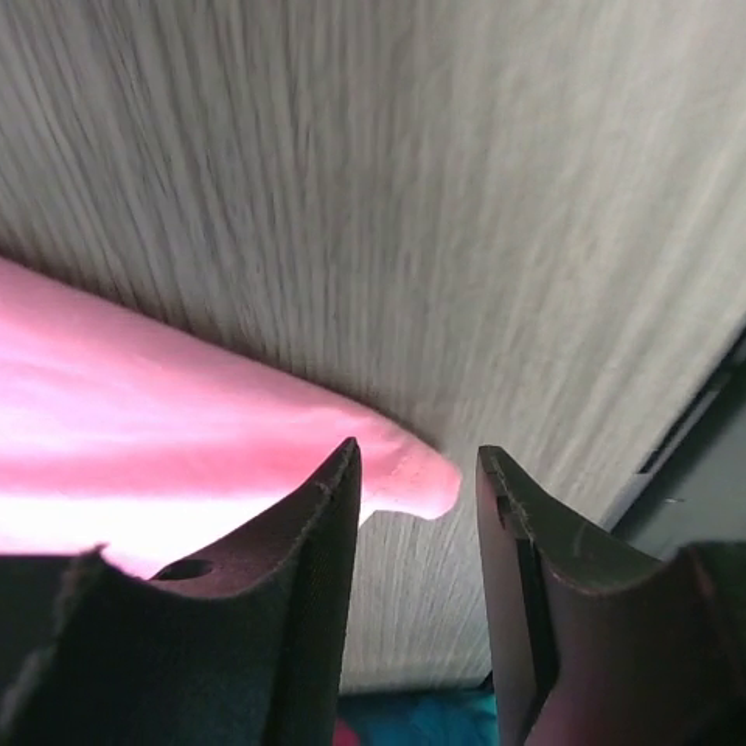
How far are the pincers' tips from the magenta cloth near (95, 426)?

8.3 cm

